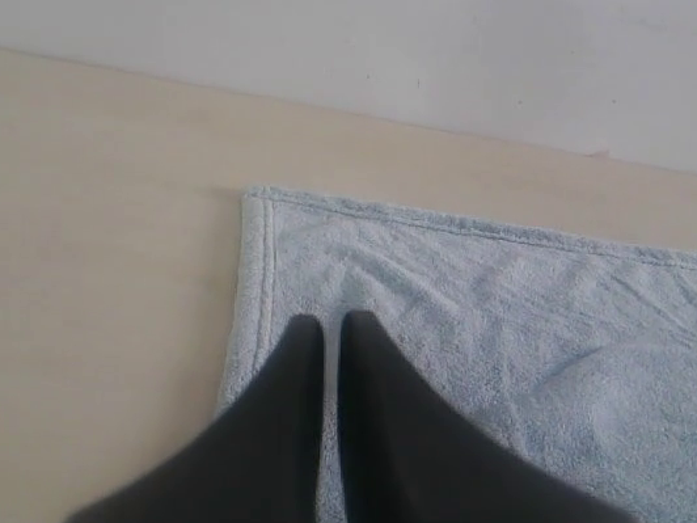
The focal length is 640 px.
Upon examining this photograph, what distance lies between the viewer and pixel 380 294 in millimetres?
442

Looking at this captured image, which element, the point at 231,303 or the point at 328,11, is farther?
the point at 328,11

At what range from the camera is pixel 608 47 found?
640 mm

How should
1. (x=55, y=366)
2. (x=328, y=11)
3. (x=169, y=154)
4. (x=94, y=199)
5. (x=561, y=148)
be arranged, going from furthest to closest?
(x=561, y=148) > (x=328, y=11) > (x=169, y=154) > (x=94, y=199) > (x=55, y=366)

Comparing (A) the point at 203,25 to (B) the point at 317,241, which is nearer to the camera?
(B) the point at 317,241

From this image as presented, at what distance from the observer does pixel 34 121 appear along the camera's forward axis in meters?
0.535

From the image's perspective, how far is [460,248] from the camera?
1.671 feet

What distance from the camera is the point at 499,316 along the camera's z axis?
1.473 ft

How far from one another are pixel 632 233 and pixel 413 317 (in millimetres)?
272

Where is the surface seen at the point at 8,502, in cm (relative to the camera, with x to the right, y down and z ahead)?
(-14.3, 10.1, 27.8)

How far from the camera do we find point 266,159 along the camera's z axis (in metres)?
0.564

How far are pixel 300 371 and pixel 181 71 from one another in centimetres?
61.6

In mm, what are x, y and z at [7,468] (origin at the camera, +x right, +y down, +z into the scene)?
(-150, 91, 290)

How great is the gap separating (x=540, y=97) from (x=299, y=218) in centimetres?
32.8

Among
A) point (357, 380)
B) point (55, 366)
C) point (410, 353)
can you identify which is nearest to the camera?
point (357, 380)

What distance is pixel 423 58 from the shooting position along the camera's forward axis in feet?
2.109

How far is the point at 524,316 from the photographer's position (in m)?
0.455

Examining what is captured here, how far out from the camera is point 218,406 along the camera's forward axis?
339mm

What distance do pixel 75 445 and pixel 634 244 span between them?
464 mm

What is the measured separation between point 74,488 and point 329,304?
185 millimetres

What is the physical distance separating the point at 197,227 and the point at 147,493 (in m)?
0.412

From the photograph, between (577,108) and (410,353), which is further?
(577,108)

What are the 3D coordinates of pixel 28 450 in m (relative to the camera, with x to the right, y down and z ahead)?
(-0.146, 0.085, 0.299)
